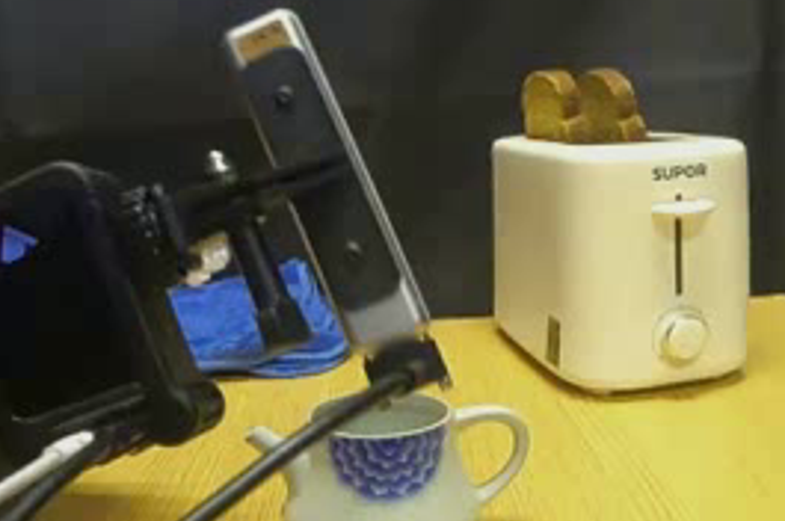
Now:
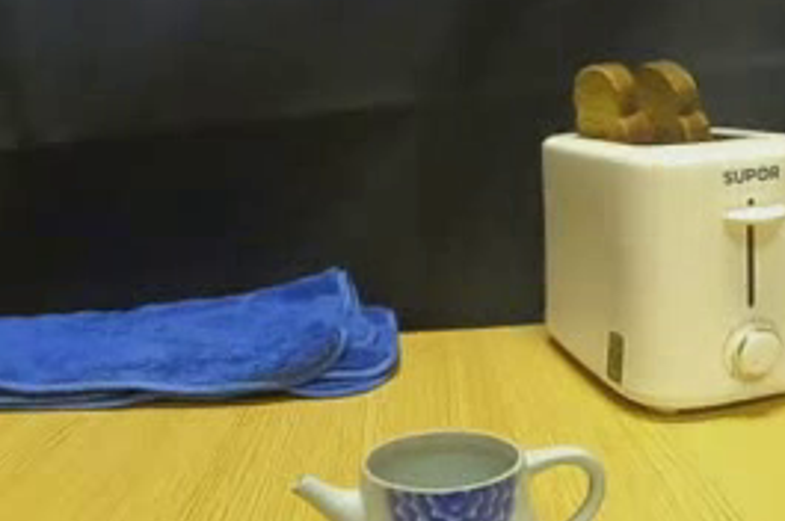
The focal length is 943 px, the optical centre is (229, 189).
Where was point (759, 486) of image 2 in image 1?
[683, 460]
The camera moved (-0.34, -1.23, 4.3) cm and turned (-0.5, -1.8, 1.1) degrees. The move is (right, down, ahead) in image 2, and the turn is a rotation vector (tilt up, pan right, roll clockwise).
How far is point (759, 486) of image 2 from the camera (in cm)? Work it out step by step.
In image 1: (683, 460)
Lens distortion: too large to triangulate
Estimated depth ≈ 36.5 cm
